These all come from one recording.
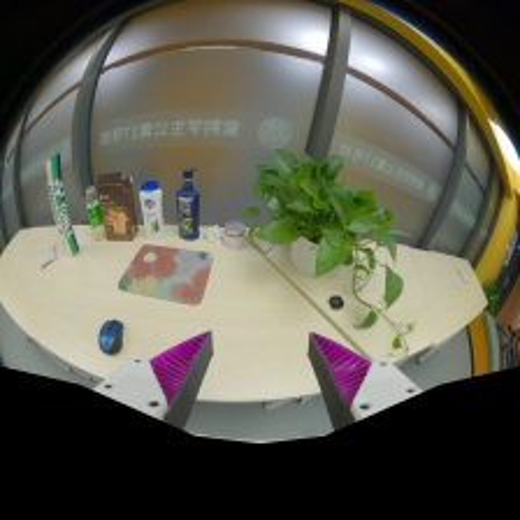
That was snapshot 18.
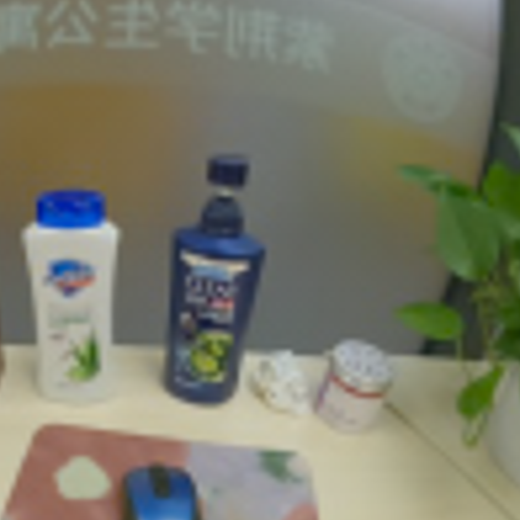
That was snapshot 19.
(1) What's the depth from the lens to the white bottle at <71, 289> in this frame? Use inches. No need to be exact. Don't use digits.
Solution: fourteen inches
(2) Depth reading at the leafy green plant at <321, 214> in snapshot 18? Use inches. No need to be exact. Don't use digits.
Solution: nineteen inches
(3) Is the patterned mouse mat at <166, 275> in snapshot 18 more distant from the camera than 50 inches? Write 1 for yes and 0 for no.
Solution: 0
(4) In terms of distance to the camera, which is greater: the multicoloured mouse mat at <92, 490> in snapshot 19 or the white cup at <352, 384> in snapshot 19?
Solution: the white cup
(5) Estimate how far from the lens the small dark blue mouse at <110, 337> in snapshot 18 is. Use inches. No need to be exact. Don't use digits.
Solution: twelve inches
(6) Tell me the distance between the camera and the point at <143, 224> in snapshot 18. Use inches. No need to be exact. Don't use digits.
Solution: thirty-one inches
